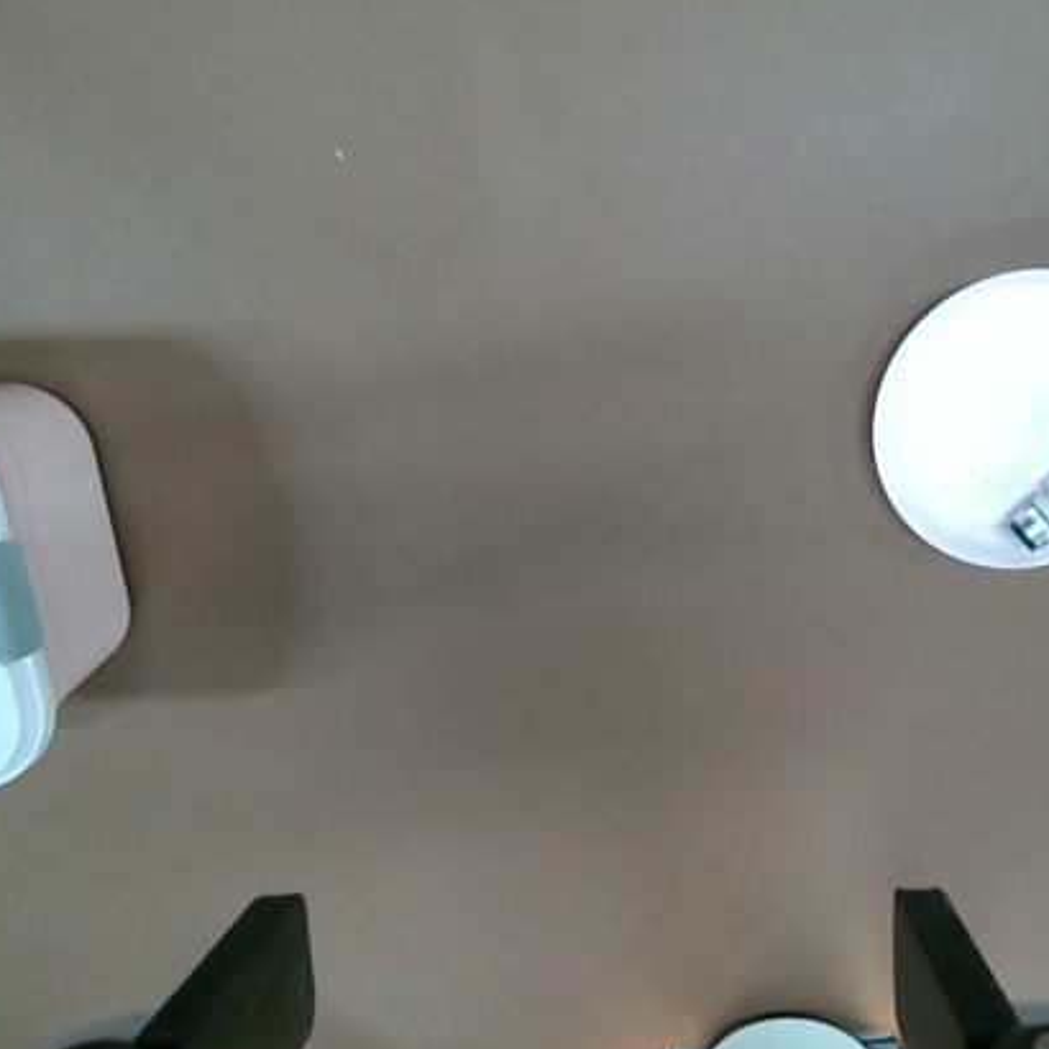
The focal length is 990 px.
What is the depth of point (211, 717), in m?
0.718
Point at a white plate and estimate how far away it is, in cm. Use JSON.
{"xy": [1040, 364], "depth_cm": 60.4}
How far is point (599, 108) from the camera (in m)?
0.573
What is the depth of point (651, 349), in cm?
61.6
